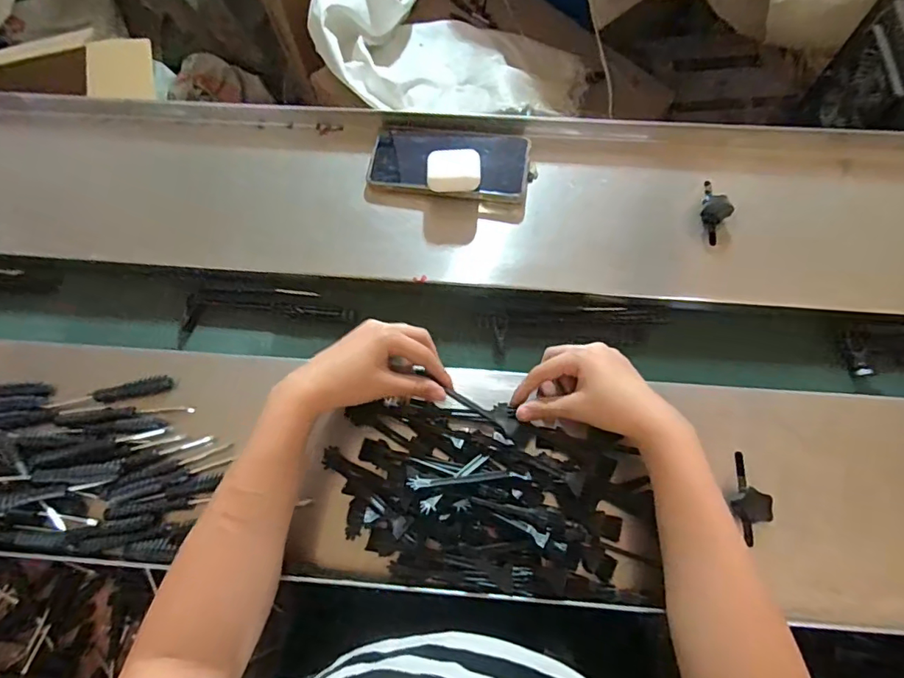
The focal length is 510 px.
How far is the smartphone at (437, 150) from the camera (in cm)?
52.2
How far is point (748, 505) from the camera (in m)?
0.399
